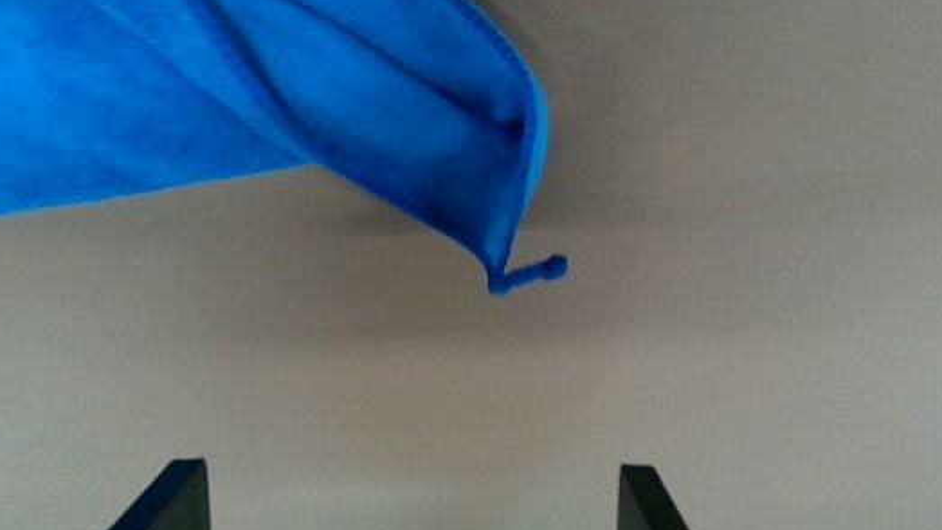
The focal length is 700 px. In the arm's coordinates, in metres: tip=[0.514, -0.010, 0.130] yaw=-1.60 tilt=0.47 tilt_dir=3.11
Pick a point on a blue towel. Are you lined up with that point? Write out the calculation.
Blue towel: pixel (143, 0)
Where the gripper would land: (432, 205)
Offset right in the image ≈ -0.091 m
Offset up in the image ≈ 0.077 m
Image right, in the arm's axes = (cos(yaw), sin(yaw)) = (cos(-1.60), sin(-1.60)) = (-0.029, -1.000)
Image up, in the arm's axes = (-sin(yaw), cos(yaw)) = (1.000, -0.029)
Move = offset right · image right + offset up · image up = -0.091 · (-0.029, -1.000) + 0.077 · (1.000, -0.029) = (0.080, 0.089) m
Goal = tip + move = (0.514, -0.010) + (0.080, 0.089) = (0.594, 0.079) m
Length of the move = √(0.080² + 0.089²) = 0.120 m
Lined up (within 0.02 m)? 0.120 ≥ 0.02, so no
